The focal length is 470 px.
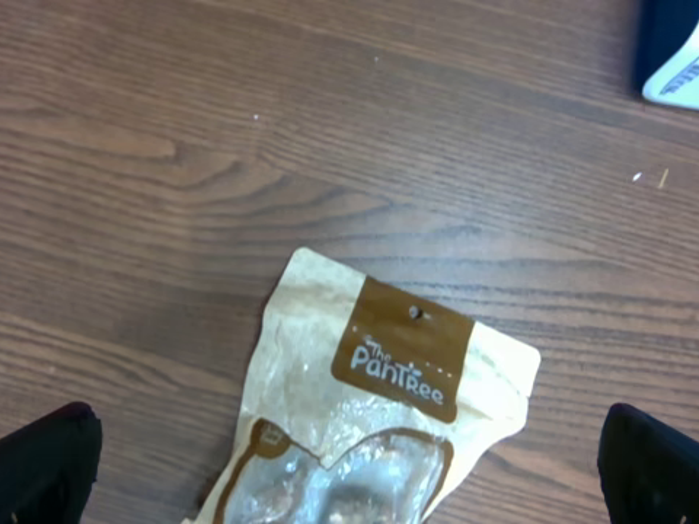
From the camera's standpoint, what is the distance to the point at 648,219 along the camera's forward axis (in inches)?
11.50

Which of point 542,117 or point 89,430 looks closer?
point 89,430

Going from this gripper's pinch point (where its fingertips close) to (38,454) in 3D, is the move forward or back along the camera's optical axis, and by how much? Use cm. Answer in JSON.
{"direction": "back", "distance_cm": 2.2}

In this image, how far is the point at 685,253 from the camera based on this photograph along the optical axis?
29.1cm

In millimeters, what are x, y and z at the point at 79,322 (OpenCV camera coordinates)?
(-158, 35, 273)

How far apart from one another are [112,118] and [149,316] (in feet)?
0.400

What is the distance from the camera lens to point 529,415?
0.280 meters

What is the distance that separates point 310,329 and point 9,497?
21.1 cm

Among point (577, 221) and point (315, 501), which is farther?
point (577, 221)

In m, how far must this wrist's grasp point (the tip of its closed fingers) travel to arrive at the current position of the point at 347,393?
0.185

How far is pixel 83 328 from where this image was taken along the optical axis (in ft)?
0.897

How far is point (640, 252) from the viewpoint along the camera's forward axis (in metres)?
0.290

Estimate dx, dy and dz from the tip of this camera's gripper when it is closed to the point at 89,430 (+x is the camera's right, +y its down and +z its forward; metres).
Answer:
(-0.048, -0.002, -0.006)

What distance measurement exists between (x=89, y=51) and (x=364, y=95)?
17.1 centimetres

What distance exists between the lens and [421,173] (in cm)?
28.9

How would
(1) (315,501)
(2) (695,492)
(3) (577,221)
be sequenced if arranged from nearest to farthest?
(2) (695,492) < (1) (315,501) < (3) (577,221)

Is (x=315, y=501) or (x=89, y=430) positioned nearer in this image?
(x=89, y=430)

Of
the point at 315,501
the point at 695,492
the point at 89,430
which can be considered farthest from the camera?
the point at 315,501

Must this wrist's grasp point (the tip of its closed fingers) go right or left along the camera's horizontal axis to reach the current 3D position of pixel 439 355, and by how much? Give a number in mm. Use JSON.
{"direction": "right", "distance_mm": 54}

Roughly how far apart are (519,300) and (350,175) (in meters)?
0.127

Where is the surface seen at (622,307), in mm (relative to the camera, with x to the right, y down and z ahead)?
(166, 28, 287)

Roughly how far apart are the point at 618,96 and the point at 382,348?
0.216 metres

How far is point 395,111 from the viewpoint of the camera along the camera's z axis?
29.1 centimetres

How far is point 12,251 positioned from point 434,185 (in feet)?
0.835

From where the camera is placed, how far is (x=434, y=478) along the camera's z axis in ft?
0.875

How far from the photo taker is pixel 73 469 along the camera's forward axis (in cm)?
8.3

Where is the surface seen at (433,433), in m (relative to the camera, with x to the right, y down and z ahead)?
(0.047, 0.096, 0.266)
